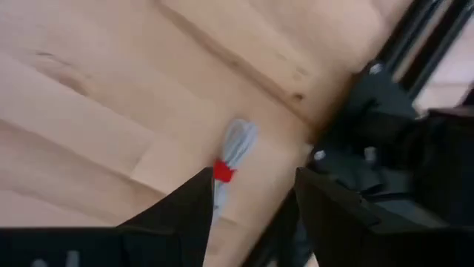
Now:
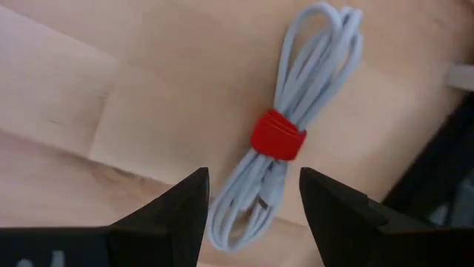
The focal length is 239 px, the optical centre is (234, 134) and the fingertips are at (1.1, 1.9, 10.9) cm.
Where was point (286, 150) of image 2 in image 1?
[226, 177]
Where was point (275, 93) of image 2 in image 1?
[222, 151]
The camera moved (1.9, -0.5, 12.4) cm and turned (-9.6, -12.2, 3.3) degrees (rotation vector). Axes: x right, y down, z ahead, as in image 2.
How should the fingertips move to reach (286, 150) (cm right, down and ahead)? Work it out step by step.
Match in image 1: (226, 177)
Lens distortion: small
Corrected for the turn = (226, 177) rotated by (9.6, 12.2, -3.3) degrees = (279, 136)
Disparity in y = 136 - 150 = -14 px
Pixels from centre = 136 - 134 = 2 px
Depth = (focal length × move down - pixels from centre × move ahead) / disparity = (239 × (-0.5) - 2 × 12.4) / (-14) = (-119.5 - 24.8) / (-14) = -144.3 / (-14) = 10.3 cm
Right of the camera = (x - centre x) × depth / focal length = (286 - 234) × 10.3 / 239 = 2.2 cm
Down from the camera = (y - centre y) × depth / focal length = (150 - 134) × 10.3 / 239 = 0.7 cm
Offset = (right, down, depth) - fingertips = (2.2, 0.7, 10.3) - (1.1, 1.9, 10.9) = (1.1, -1.2, -0.6) cm
Between the fingers? maybe
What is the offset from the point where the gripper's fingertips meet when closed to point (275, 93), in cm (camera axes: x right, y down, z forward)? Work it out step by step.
Match in image 1: (222, 151)
Lens distortion: small
Corrected for the turn = (222, 151) rotated by (9.6, 12.2, -3.3) degrees = (273, 110)
Disparity in y = 110 - 93 = 17 px
Pixels from centre = 110 - 134 = -24 px
Depth = (focal length × move down - pixels from centre × move ahead) / disparity = (239 × (-0.5) - (-24) × 12.4) / 17 = (-119.5 - (-297.6)) / 17 = 178.1 / 17 = 10.5 cm
Right of the camera = (x - centre x) × depth / focal length = (275 - 234) × 10.5 / 239 = 1.8 cm
Down from the camera = (y - centre y) × depth / focal length = (93 - 134) × 10.5 / 239 = -1.8 cm
Offset = (right, down, depth) - fingertips = (1.8, -1.8, 10.5) - (1.1, 1.9, 10.9) = (0.7, -3.7, -0.4) cm
Between the fingers? no
